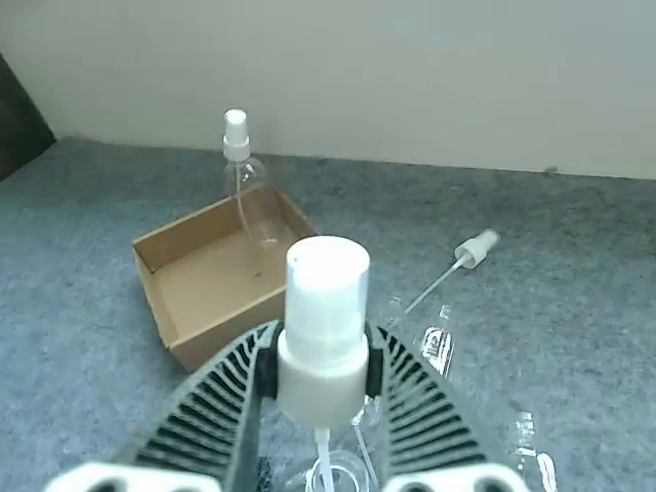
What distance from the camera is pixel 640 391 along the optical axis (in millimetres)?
314

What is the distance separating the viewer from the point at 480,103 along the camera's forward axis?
45.9cm

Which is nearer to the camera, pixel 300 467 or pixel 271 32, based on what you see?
pixel 300 467

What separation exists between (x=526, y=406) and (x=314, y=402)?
0.255 metres

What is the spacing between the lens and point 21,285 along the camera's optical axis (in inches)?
19.40

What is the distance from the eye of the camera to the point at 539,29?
394mm

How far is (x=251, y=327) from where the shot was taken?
0.381 metres

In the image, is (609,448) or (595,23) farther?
(595,23)

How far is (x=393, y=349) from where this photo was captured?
118 mm

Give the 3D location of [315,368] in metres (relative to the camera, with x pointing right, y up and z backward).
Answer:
(-0.006, -0.029, -0.111)

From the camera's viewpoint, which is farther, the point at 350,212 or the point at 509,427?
the point at 350,212

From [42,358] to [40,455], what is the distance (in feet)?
0.320

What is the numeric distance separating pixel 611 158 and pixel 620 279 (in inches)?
5.55

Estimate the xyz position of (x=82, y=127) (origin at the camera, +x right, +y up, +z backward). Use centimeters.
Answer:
(-38.6, 17.8, -69.5)

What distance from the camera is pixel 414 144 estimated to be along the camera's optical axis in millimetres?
519

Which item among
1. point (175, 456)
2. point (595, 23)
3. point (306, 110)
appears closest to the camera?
point (175, 456)

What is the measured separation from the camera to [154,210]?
1.811 ft

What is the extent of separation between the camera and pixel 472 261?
405 millimetres

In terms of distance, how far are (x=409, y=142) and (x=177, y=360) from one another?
0.331 m

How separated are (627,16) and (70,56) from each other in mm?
627

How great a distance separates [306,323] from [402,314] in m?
0.290

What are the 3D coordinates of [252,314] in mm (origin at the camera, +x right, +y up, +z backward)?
(-70, -54, -372)

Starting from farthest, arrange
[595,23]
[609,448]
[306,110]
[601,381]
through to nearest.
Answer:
[306,110] → [595,23] → [601,381] → [609,448]
